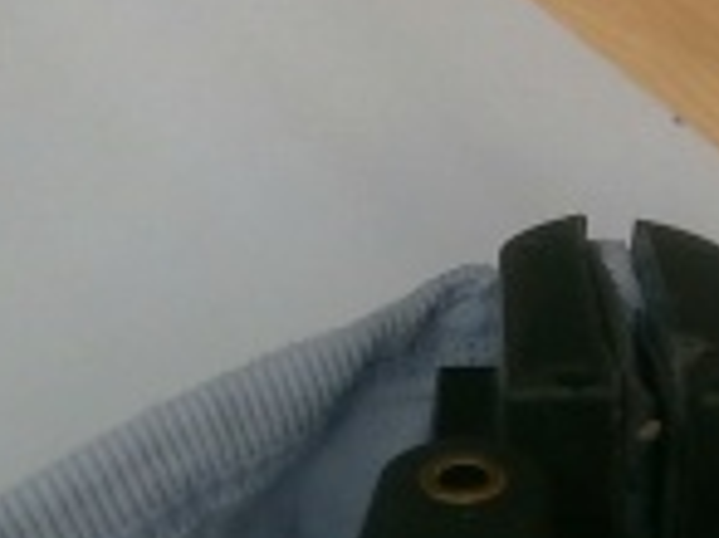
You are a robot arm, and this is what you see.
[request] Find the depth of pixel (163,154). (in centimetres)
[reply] ~26.5 centimetres
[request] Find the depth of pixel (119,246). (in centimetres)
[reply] ~25.3 centimetres
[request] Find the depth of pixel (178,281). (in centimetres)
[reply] ~24.8 centimetres
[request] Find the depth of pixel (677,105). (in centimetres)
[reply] ~29.2 centimetres
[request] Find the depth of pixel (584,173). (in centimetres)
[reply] ~25.9 centimetres
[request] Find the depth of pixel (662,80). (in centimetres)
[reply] ~29.7 centimetres
